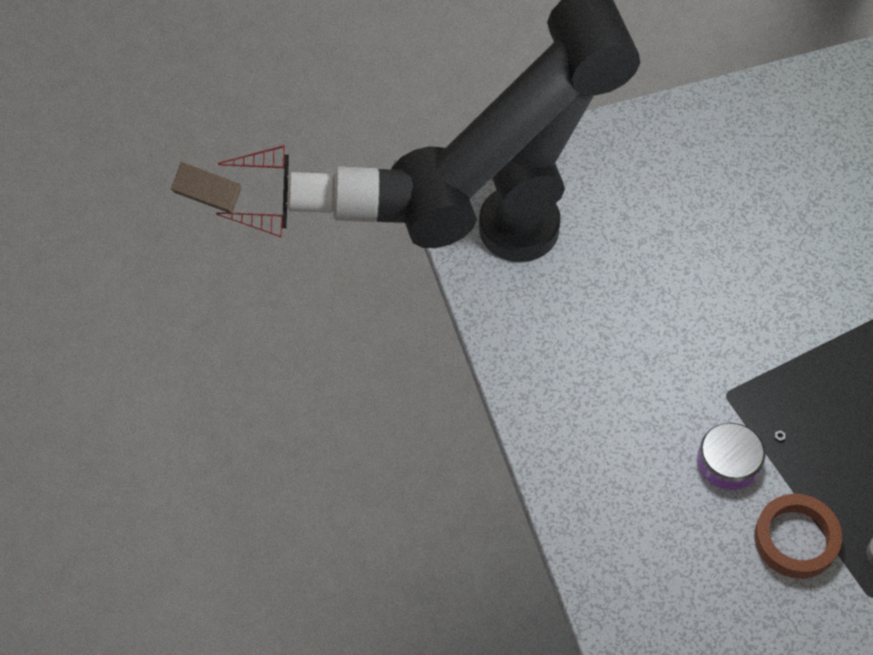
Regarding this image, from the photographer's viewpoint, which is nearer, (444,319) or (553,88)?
(553,88)

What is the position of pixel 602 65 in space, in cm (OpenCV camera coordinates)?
(20.2, -32.0, 185.6)

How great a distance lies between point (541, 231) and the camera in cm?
215.8

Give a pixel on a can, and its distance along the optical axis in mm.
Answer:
[731, 456], 1973 mm

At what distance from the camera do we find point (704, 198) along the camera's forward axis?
2.227 m

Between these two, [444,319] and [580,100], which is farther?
[444,319]

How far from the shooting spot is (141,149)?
3.329 m

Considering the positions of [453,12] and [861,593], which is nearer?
[861,593]

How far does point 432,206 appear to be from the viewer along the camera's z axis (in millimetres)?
1886

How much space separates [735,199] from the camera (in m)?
2.226

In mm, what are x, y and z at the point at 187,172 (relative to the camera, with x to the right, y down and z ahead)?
(-308, -191, 1881)

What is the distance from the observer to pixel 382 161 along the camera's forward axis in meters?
3.306

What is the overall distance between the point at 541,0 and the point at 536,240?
5.033 ft

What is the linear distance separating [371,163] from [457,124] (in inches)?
8.45

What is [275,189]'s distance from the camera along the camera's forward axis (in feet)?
10.728

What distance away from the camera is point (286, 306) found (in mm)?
3118

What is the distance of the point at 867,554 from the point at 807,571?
0.299 feet

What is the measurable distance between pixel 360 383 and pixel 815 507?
1.257 metres
